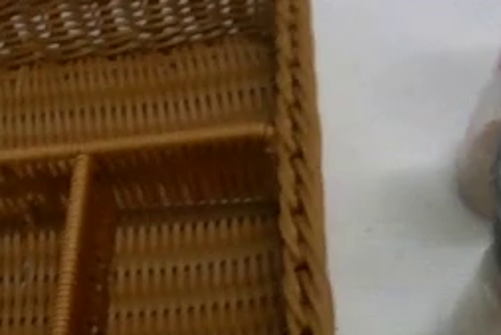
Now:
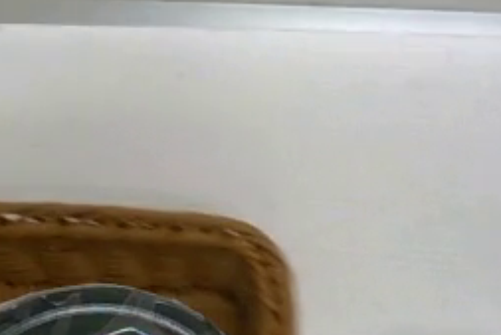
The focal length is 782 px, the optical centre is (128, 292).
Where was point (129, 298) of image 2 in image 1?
moved
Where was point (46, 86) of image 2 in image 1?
out of view
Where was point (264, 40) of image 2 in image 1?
out of view
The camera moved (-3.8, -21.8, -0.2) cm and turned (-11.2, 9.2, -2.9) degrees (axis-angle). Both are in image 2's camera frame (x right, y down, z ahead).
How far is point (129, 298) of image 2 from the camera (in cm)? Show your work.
Match in image 1: it moved, so can't triangulate
Estimated depth ~ 12.8 cm
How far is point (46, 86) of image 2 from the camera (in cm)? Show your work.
Match in image 1: out of view, so can't triangulate
Estimated depth ~ 46.1 cm
